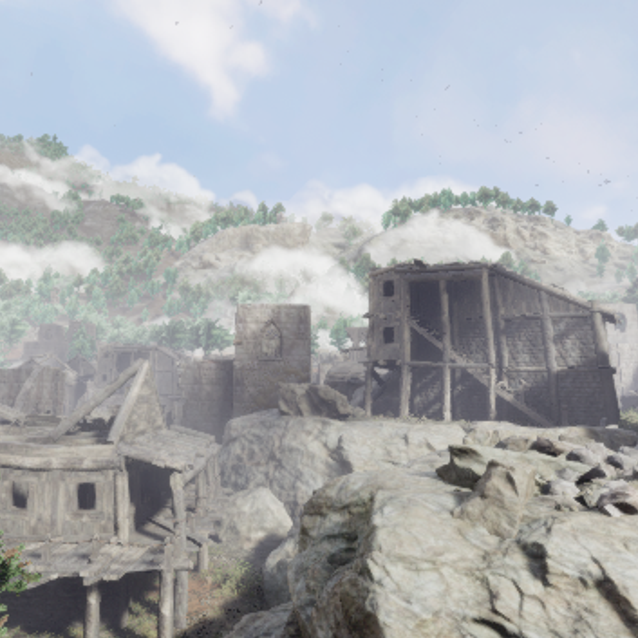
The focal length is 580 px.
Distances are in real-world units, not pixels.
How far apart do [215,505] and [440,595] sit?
21325mm

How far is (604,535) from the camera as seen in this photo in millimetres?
7943

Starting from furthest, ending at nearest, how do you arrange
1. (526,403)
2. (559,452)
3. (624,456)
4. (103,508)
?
(526,403)
(103,508)
(559,452)
(624,456)

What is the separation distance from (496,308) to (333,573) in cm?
2742

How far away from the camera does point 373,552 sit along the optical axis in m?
8.03

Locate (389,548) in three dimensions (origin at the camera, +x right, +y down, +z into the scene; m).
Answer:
(0.86, 2.94, 8.01)

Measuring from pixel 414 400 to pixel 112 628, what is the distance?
21219 millimetres

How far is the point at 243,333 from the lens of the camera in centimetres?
4700

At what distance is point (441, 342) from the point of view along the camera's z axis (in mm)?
35444

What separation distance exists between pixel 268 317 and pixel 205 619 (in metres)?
28.6

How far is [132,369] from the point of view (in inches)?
966

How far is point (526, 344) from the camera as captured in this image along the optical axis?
3352 centimetres

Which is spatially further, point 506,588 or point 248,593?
point 248,593

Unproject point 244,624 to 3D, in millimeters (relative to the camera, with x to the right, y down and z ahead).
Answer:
(-1744, 6739, 13605)

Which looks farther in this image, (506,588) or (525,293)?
(525,293)

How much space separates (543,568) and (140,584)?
18.9m

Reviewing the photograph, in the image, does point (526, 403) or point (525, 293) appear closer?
point (526, 403)

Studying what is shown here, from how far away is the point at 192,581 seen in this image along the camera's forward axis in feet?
77.6

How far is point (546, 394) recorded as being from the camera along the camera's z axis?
3271 centimetres

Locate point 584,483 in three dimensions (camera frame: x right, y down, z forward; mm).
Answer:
(4334, 2667, 10454)

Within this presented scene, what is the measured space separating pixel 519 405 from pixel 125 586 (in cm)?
2059

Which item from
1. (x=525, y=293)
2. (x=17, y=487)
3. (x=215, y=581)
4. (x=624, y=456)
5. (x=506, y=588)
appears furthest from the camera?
(x=525, y=293)

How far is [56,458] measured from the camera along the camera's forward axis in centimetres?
2019
